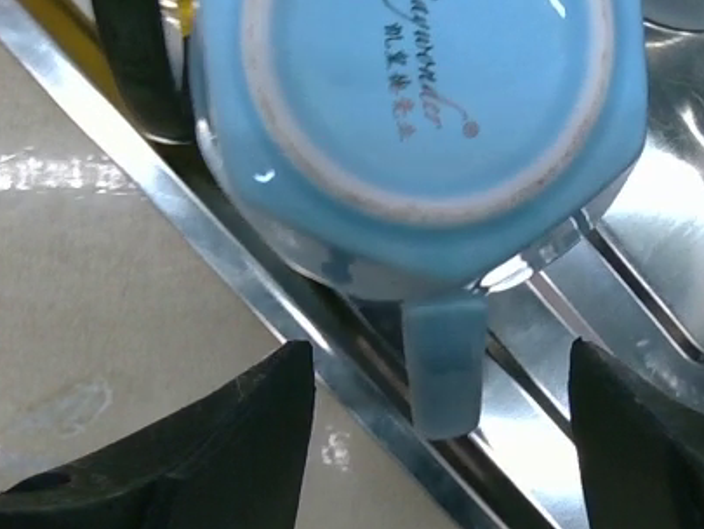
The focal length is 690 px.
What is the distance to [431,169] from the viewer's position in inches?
3.44

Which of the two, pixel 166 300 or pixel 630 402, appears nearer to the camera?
pixel 630 402

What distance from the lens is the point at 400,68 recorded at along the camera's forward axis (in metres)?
0.09

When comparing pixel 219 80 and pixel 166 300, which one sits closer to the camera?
pixel 219 80

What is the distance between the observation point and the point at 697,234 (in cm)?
19.4

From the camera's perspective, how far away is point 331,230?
0.09 metres

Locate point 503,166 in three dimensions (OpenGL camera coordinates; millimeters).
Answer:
(20, 13, -87)

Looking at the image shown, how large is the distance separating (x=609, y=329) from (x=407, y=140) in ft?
0.44

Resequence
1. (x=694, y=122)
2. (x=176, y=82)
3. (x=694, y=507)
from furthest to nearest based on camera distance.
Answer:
(x=694, y=122) > (x=176, y=82) > (x=694, y=507)

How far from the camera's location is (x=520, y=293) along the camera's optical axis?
0.20 meters

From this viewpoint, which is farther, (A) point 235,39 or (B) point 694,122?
(B) point 694,122

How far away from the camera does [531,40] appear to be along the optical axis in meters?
0.09

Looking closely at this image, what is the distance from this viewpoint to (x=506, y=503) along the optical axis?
0.655ft

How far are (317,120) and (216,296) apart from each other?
125mm

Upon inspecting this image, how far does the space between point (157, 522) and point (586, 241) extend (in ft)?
0.51

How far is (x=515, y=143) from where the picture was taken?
0.09 metres

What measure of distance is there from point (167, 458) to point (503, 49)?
66mm

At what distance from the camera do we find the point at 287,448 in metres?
0.12

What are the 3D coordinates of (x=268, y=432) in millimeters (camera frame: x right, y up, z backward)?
(-13, -27, -112)

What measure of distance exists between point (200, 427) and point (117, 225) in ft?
0.39

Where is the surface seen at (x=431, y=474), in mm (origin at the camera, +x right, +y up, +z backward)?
(23, -60, -195)

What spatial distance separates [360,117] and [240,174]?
0.02 meters

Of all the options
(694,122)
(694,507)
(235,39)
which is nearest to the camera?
(694,507)
